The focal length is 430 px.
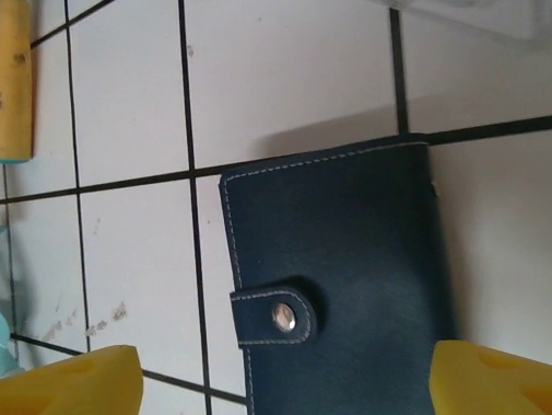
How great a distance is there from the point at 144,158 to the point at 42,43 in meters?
0.130

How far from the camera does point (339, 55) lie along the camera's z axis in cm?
15.2

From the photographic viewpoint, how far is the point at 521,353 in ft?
0.401

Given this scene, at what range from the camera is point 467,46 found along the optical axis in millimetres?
127

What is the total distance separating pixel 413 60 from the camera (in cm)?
13.7

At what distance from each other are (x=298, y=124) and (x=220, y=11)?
0.214 ft

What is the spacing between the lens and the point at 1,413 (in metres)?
0.070

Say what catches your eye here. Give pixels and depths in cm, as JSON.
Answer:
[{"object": "card holder", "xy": [348, 300], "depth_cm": 13.3}]

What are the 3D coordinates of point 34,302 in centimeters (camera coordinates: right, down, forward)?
(-16.7, 6.6, 29.6)

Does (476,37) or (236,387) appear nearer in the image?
(476,37)

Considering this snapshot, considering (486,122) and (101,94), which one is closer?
(486,122)

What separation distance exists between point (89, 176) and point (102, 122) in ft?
0.109

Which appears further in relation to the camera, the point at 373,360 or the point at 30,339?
the point at 30,339

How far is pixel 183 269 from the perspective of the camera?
8.06 inches

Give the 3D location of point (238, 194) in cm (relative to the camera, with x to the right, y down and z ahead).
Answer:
(-1.3, -0.5, 15.6)

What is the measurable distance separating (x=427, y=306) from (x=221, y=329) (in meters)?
0.101

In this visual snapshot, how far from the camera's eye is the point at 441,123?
0.435 feet

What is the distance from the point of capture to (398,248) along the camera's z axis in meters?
0.124
